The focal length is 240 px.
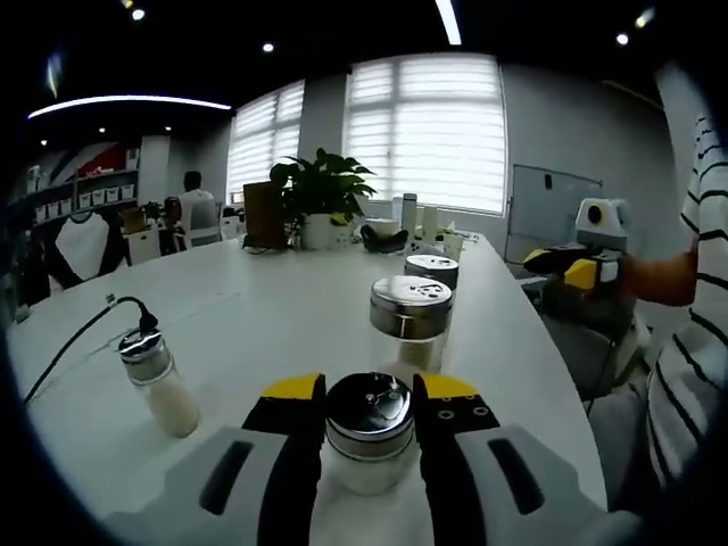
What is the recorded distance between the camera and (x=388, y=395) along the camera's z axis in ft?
0.336

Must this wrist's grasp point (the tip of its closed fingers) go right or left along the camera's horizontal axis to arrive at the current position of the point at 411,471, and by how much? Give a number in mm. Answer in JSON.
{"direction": "right", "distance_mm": 31}

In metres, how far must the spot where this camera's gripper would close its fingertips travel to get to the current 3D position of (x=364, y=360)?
0.149

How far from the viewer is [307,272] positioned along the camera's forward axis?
575mm

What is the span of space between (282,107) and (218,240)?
6.784 feet

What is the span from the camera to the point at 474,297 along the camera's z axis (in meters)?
0.454

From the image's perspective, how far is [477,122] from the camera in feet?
5.884

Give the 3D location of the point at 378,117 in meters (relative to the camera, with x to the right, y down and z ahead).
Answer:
(0.066, -1.610, 2.168)

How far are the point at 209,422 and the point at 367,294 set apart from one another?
1.175ft

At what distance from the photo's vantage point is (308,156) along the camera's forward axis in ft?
8.414

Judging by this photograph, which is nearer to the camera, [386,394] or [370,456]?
[370,456]

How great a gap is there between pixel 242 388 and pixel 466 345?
0.904 feet

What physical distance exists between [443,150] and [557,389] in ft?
7.458

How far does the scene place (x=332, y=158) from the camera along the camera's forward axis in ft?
2.488

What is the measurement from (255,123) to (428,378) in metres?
4.077

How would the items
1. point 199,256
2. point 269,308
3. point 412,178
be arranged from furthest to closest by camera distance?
point 412,178
point 199,256
point 269,308

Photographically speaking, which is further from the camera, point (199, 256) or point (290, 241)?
point (290, 241)

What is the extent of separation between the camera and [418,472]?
0.124 meters

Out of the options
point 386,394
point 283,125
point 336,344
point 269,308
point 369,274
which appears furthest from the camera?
point 283,125

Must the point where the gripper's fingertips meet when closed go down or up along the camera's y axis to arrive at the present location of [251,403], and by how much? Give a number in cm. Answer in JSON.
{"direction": "down", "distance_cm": 7.4}

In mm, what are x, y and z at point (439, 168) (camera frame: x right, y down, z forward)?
(645, -962, 2076)

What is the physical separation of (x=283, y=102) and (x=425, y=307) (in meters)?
3.670

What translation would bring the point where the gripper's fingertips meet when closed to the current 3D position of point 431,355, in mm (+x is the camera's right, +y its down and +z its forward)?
(41, 4, 19)

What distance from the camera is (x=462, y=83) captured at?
1.714m

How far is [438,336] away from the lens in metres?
0.140

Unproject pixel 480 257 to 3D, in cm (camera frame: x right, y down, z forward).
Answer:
(40.3, -4.6, 82.5)

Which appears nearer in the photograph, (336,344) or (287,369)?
(287,369)
